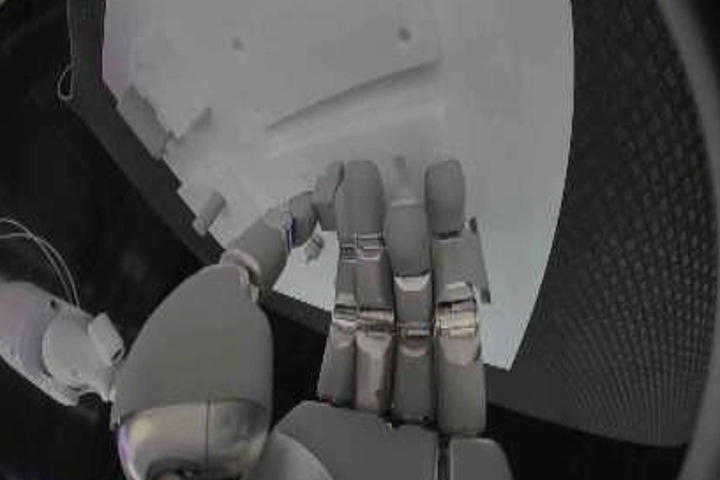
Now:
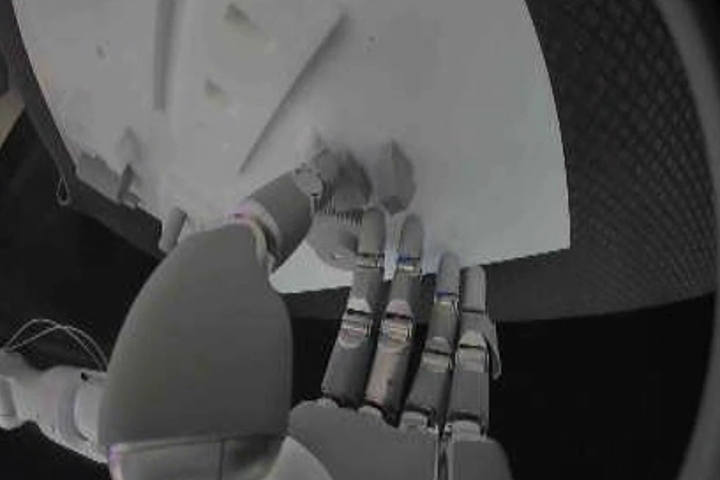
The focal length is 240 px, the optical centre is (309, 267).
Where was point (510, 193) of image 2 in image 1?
[488, 329]
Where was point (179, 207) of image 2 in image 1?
[220, 193]
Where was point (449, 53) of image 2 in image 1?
[496, 261]
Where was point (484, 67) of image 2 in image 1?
[509, 276]
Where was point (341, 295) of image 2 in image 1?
[321, 311]
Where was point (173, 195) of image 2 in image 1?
[223, 184]
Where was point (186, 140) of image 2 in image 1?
[278, 170]
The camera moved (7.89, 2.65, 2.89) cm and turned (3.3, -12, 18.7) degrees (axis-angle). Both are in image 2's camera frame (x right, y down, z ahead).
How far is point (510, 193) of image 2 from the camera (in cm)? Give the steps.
Same point in image 1: (488, 329)
Lens distortion: too large to triangulate
Depth ≈ 10.0 cm
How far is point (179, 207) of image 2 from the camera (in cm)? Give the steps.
Same point in image 1: (220, 193)
Lens distortion: too large to triangulate
Depth ≈ 21.5 cm
